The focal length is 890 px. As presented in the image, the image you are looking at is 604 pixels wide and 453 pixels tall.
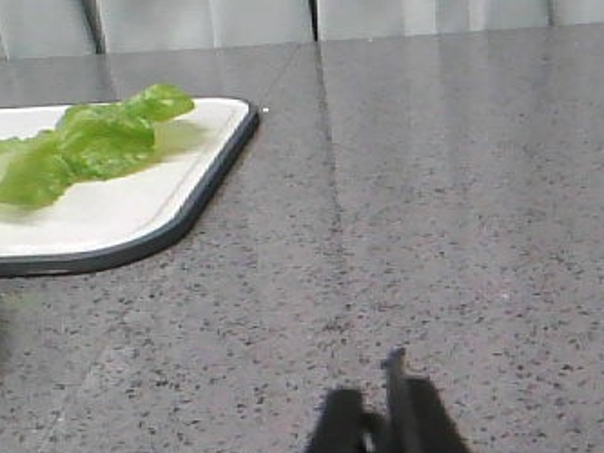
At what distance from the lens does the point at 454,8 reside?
74.0 centimetres

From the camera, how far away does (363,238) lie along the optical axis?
0.393 meters

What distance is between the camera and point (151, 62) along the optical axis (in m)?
0.755

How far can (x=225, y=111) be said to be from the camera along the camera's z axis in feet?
1.897

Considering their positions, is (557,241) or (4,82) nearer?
(557,241)

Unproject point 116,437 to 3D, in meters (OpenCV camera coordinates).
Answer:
(-0.057, 0.065, 0.283)

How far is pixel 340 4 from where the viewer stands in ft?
2.483

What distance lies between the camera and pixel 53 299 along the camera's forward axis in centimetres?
37.4

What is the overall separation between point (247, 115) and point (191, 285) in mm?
214

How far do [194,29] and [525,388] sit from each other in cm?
58.6

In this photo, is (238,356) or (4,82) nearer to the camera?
(238,356)

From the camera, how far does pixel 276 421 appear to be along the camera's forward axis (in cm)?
27.9

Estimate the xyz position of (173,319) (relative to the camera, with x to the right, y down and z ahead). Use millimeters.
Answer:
(-49, 36, 346)

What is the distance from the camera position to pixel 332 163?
0.485 metres

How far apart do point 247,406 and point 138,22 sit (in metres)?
0.571

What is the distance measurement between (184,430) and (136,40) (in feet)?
1.891

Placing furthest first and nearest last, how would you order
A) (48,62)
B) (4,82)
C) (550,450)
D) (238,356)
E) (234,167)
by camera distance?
1. (48,62)
2. (4,82)
3. (234,167)
4. (238,356)
5. (550,450)

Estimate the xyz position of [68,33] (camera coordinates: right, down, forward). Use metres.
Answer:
(-0.204, -0.170, 0.801)

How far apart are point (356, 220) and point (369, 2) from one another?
391 millimetres

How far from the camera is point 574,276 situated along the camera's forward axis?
1.116 ft

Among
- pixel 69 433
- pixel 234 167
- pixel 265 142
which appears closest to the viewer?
pixel 69 433

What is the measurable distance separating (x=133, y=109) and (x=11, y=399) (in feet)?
0.775

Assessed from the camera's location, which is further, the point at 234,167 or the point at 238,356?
the point at 234,167
